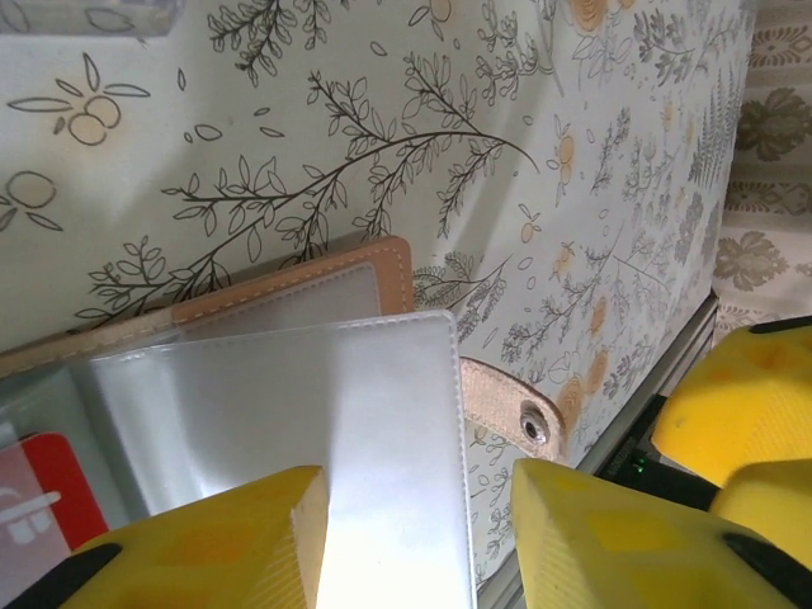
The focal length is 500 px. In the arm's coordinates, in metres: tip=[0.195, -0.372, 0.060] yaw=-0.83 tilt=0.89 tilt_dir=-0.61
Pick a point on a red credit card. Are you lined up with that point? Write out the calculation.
Red credit card: pixel (36, 506)
Where the gripper would land if it went straight down: (419, 486)
Error right in the image ≈ -0.051 m
Error up in the image ≈ 0.011 m (as if seen from straight overhead; perspective puts the point's pixel below the landing spot)
Image right, in the arm's axes = (cos(yaw), sin(yaw)) = (cos(-0.83), sin(-0.83)) = (0.675, -0.738)
Image up, in the arm's axes = (-sin(yaw), cos(yaw)) = (0.738, 0.675)
Move = error right × image right + error up × image up = -0.051 × (0.675, -0.738) + 0.011 × (0.738, 0.675) = (-0.026, 0.045) m
Goal = tip + move = (0.195, -0.372) + (-0.026, 0.045) = (0.169, -0.327) m
Length of the move = √((-0.026)² + 0.045²) = 0.052 m
Lined up (within 0.02 m)? 0.052 ≥ 0.02, so no
